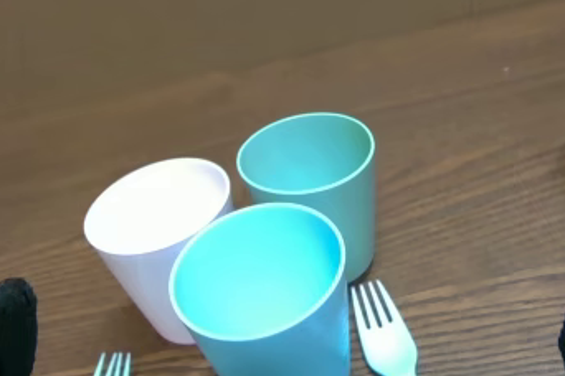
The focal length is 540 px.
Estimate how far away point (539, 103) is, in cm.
43.8
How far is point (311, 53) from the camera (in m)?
0.614
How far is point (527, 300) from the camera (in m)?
0.281
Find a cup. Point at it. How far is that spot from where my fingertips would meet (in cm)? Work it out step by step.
Where the fingertips would meet: at (298, 307), depth ≈ 9.5 cm
Cup: at (154, 208), depth ≈ 30.2 cm
Forward = object depth - fingertip depth = 30.2 - 9.5 = 20.7 cm
Right of the fingertips ≈ -8.3 cm
Down from the fingertips ≈ 1.8 cm
Distance = √(forward² + right² + down²) = √(20.7² + (-8.3)² + 1.8²) = 22.4 cm
